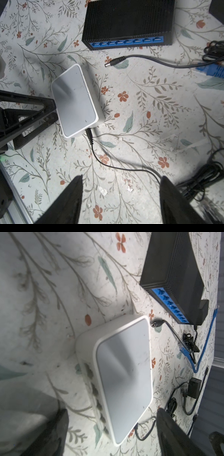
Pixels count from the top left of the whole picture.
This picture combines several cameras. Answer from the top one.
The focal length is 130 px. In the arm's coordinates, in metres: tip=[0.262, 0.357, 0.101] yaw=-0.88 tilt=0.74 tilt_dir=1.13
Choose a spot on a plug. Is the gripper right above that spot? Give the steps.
Plug: at (89, 132)
Spot straight below the gripper: (142, 161)
Error right in the picture: about -0.080 m
Error up in the picture: about 0.038 m
Picture right, in the arm's axes = (cos(yaw), sin(yaw)) = (cos(-0.88), sin(-0.88)) = (0.637, -0.771)
Picture up, in the arm's axes = (-sin(yaw), cos(yaw)) = (0.771, 0.637)
Move = error right * picture right + error up * picture up = -0.080 * (0.637, -0.771) + 0.038 * (0.771, 0.637) = (-0.022, 0.086) m
New position = tip + move = (0.262, 0.357) + (-0.022, 0.086) = (0.240, 0.443) m
Length of the move = sqrt((-0.022)^2 + 0.086^2) = 0.089 m
Lined up (within 0.02 m)? 0.089 >= 0.02, so no
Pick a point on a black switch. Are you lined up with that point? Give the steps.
Black switch: at (128, 21)
Spot straight below the gripper: (142, 161)
Error right in the picture: about -0.008 m
Error up in the picture: about 0.184 m
Picture right, in the arm's axes = (cos(yaw), sin(yaw)) = (cos(-0.88), sin(-0.88)) = (0.637, -0.771)
Picture up, in the arm's axes = (-sin(yaw), cos(yaw)) = (0.771, 0.637)
Move = error right * picture right + error up * picture up = -0.008 * (0.637, -0.771) + 0.184 * (0.771, 0.637) = (0.137, 0.123) m
New position = tip + move = (0.262, 0.357) + (0.137, 0.123) = (0.399, 0.480) m
Length of the move = sqrt(0.137^2 + 0.123^2) = 0.184 m
Lined up (within 0.02 m)? 0.184 >= 0.02, so no
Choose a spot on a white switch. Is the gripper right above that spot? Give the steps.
White switch: at (75, 102)
Spot straight below the gripper: (142, 161)
Error right in the picture: about -0.103 m
Error up in the picture: about 0.083 m
Picture right, in the arm's axes = (cos(yaw), sin(yaw)) = (cos(-0.88), sin(-0.88)) = (0.637, -0.771)
Picture up, in the arm's axes = (-sin(yaw), cos(yaw)) = (0.771, 0.637)
Move = error right * picture right + error up * picture up = -0.103 * (0.637, -0.771) + 0.083 * (0.771, 0.637) = (-0.002, 0.132) m
New position = tip + move = (0.262, 0.357) + (-0.002, 0.132) = (0.260, 0.489) m
Length of the move = sqrt((-0.002)^2 + 0.132^2) = 0.132 m
Lined up (within 0.02 m)? 0.132 >= 0.02, so no
